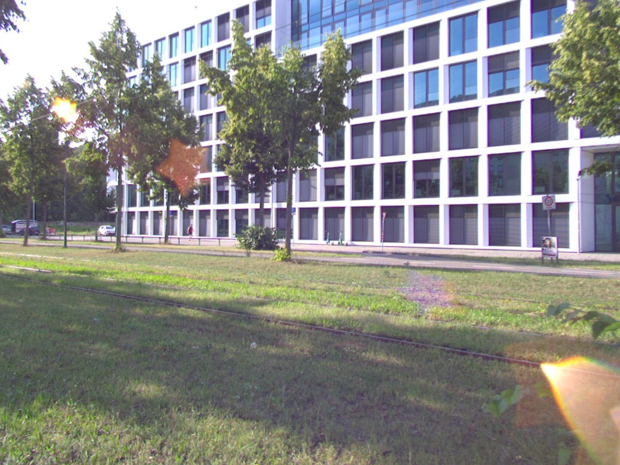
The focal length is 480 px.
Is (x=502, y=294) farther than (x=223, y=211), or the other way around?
(x=223, y=211)

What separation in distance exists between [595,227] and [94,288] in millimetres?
33578

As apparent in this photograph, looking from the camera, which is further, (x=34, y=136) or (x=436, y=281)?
(x=34, y=136)

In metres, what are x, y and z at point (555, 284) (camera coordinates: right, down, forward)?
(5.45, 1.11, 11.81)

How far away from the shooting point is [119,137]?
21.9 metres

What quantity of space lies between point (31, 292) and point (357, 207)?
110ft

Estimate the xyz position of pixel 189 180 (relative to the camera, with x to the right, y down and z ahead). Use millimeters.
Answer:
(-8804, -3665, 34472)

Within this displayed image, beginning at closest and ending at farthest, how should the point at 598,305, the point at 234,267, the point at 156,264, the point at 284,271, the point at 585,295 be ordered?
the point at 598,305, the point at 585,295, the point at 284,271, the point at 234,267, the point at 156,264

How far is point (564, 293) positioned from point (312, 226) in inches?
1322

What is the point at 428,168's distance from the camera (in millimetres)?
38357

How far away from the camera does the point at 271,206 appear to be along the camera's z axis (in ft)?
152

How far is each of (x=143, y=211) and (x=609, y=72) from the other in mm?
53849

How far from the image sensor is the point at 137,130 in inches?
803

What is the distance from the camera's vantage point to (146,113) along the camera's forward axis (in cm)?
2112

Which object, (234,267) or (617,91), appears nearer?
(617,91)

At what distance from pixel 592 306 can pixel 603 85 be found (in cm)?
658

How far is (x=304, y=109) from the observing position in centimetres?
1597

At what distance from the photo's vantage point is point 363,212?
4141cm

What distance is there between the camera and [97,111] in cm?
2023

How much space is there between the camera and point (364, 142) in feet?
135

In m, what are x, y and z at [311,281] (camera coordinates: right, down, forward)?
(0.01, 1.18, 12.24)

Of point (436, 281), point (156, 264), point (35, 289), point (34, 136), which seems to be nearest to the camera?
point (35, 289)

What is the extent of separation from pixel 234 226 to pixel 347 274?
36.7 m
